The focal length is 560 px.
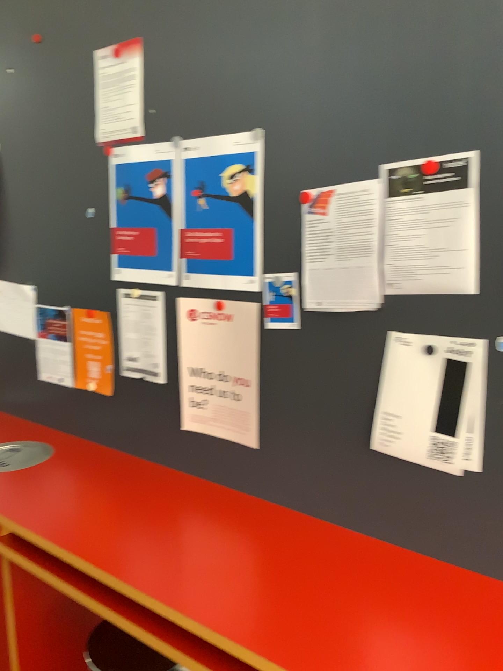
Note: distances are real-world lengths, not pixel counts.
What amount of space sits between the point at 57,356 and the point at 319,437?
111cm

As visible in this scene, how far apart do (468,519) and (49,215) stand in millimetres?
1650

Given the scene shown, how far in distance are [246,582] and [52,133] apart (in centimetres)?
157

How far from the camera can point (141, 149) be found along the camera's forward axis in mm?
1699

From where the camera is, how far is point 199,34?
153cm

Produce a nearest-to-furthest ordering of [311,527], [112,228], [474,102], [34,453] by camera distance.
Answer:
[474,102]
[311,527]
[112,228]
[34,453]

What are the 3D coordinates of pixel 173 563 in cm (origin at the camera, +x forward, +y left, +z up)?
(129, 18, -54)

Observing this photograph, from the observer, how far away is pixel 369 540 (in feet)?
4.60

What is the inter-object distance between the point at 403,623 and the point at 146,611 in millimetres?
552

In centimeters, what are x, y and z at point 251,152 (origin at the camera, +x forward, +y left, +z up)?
(147, 0, 46)

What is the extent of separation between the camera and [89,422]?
6.64 ft

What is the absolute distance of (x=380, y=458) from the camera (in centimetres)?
137

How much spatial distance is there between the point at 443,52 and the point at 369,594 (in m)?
1.15

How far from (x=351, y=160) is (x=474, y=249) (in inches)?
14.0

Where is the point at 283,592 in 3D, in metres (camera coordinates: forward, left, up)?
(1.19, -0.07, -0.56)

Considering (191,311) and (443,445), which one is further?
(191,311)

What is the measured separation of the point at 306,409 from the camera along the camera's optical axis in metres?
1.48

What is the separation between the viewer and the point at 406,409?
4.31 feet

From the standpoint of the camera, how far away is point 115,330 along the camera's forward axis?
73.9 inches

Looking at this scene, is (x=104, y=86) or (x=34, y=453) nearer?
(x=104, y=86)

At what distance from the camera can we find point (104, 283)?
1.88 metres

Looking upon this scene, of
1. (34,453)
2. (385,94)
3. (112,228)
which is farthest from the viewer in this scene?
(34,453)

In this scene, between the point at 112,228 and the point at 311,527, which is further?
the point at 112,228
